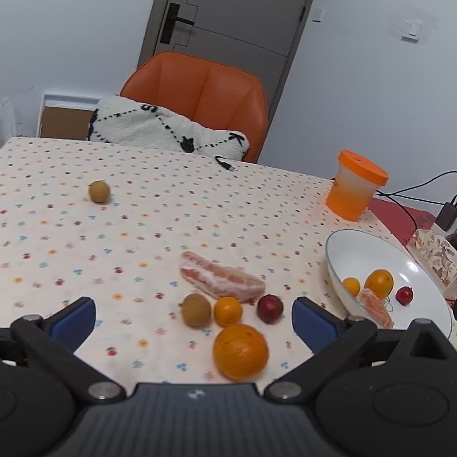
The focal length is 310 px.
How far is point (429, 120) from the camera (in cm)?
82.9
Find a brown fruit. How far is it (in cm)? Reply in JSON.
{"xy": [196, 309], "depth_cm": 24.4}
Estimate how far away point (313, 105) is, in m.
1.479
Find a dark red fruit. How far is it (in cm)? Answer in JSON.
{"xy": [269, 309], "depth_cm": 26.5}
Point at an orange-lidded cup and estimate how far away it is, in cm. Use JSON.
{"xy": [356, 190], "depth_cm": 49.2}
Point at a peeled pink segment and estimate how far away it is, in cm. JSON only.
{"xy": [220, 281], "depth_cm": 27.6}
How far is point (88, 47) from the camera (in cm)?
136.0
